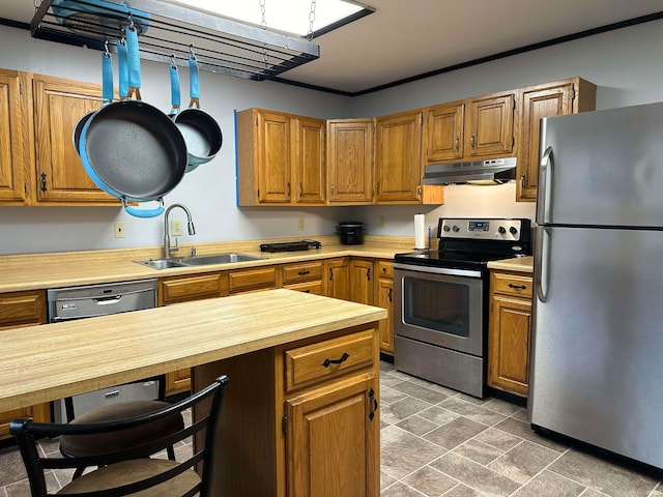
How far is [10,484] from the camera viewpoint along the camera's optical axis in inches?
86.4

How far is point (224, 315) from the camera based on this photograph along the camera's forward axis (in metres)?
1.67

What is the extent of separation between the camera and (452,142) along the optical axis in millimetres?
3562

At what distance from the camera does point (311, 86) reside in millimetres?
4473

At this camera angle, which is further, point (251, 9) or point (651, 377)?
point (251, 9)

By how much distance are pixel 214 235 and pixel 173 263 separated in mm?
542

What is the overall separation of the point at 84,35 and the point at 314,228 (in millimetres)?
3299

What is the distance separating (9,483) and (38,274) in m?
1.10

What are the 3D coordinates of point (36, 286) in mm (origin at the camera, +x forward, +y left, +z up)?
(2467, 1565, -201)

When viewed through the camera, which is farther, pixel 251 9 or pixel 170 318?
pixel 251 9

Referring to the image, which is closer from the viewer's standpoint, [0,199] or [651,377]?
[651,377]

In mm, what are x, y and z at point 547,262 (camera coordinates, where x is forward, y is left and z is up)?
(2490, -1158, -75)

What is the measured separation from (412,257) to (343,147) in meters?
1.30

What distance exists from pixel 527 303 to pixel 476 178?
0.98 meters

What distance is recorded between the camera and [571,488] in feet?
7.02

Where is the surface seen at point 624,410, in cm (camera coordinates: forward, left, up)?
(228, -144, -80)

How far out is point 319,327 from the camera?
1.50m

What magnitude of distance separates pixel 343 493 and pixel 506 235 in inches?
95.2

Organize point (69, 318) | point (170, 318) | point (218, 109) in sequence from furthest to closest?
point (218, 109)
point (69, 318)
point (170, 318)

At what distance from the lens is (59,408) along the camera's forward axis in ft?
8.42

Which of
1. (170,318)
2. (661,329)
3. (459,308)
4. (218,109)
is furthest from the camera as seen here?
(218,109)

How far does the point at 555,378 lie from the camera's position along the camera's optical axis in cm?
252

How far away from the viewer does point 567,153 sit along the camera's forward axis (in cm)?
239
